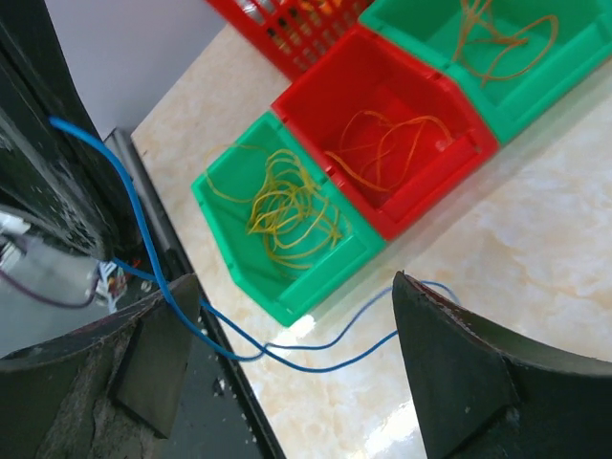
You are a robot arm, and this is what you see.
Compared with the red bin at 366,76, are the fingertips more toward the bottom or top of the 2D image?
bottom
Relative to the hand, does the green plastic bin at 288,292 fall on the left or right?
left
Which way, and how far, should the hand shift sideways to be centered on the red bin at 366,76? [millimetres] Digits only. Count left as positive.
-70
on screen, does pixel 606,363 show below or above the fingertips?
below
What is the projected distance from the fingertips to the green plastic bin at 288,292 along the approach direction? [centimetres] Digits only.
9.5
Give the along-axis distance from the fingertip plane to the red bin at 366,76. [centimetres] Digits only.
30.7
